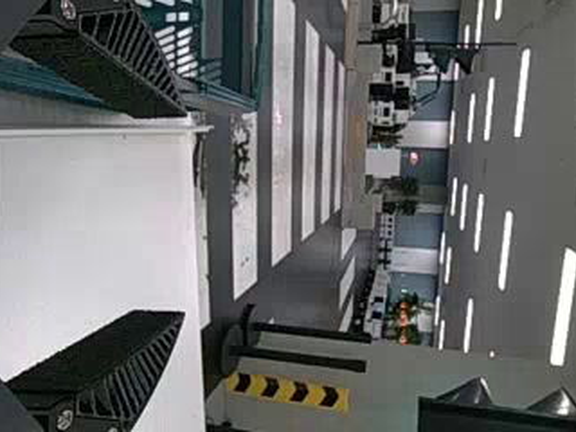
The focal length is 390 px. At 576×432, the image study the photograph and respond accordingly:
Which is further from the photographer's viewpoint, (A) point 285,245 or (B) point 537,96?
(B) point 537,96

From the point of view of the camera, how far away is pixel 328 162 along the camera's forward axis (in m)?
5.26

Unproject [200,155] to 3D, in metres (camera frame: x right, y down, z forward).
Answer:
(-0.445, -0.313, 2.066)

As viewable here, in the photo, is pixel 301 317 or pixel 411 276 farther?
pixel 411 276

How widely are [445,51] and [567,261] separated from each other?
3629 millimetres

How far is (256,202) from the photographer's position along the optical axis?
2887 millimetres

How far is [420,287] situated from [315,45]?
11.24 m

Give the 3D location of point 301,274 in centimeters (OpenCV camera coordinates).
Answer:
(15.7, 63.5, 425.6)

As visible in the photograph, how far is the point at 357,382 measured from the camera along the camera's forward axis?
2487 millimetres

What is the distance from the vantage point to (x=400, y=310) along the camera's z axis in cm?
1040.2

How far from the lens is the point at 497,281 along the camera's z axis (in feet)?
20.25

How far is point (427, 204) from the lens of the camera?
13.38 m

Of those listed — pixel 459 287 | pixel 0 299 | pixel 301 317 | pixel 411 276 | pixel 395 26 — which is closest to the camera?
pixel 0 299

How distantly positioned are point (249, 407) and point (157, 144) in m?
2.41

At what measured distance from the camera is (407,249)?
1368.1 cm

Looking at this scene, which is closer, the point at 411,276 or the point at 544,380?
the point at 544,380

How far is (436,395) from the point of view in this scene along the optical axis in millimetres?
2340

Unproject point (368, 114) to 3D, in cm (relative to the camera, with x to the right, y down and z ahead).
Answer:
(176.5, -223.1, 841.3)

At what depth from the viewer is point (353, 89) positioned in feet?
21.58

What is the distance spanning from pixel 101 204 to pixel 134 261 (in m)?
0.09

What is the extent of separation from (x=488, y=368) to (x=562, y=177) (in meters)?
2.47

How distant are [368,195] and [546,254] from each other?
4265 mm

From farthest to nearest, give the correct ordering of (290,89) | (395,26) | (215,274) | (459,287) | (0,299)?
(459,287)
(395,26)
(290,89)
(215,274)
(0,299)
